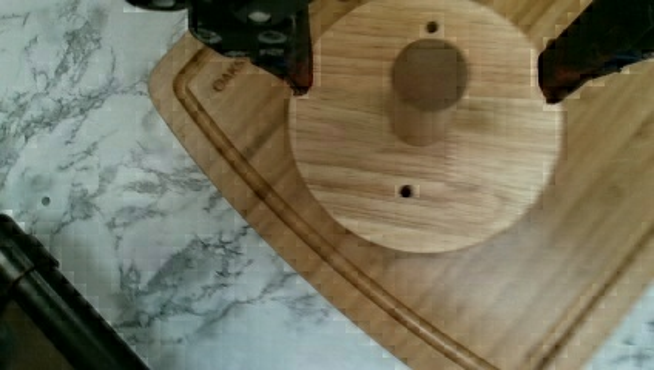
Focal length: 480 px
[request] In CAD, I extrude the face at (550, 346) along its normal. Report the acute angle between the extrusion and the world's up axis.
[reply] 2°.
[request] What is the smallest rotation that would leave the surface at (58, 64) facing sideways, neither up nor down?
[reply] 90°.
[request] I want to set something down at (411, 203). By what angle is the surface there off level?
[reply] 2°.
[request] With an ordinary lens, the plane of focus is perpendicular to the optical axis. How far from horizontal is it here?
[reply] 11°.
